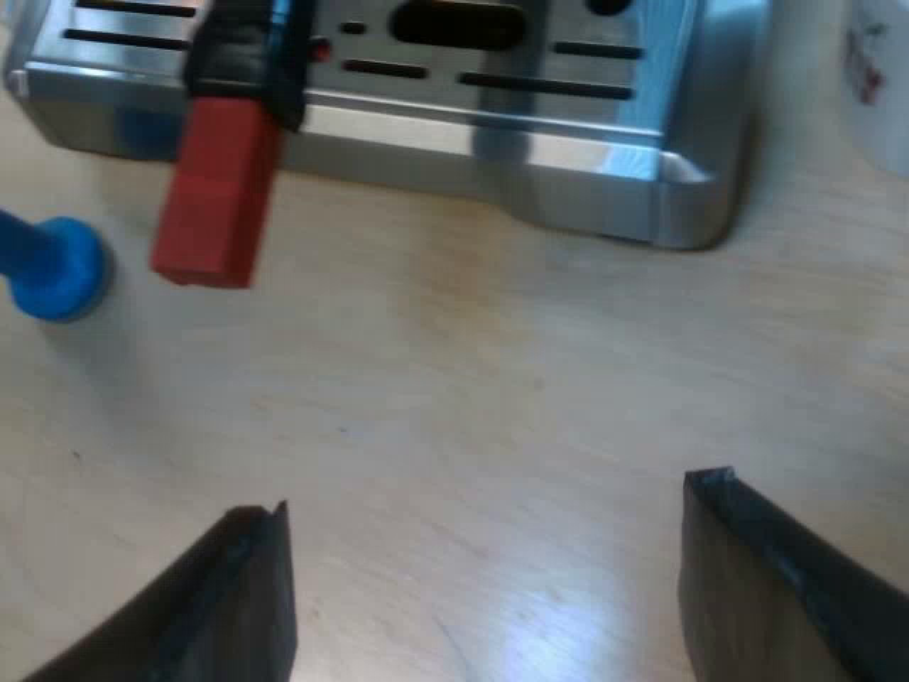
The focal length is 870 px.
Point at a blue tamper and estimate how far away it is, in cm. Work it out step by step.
Pixel: (50, 266)
Edges: (56, 218), (56, 321)
Span in pixels = 321 - 218 = 103 px
Actual span ≈ 4.9 cm
Depth = focal length * actual span / span in pixels = 870 * 4.9 / 103 = 41.4 cm
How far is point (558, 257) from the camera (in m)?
0.359
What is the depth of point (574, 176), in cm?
31.3
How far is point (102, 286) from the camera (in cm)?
41.1
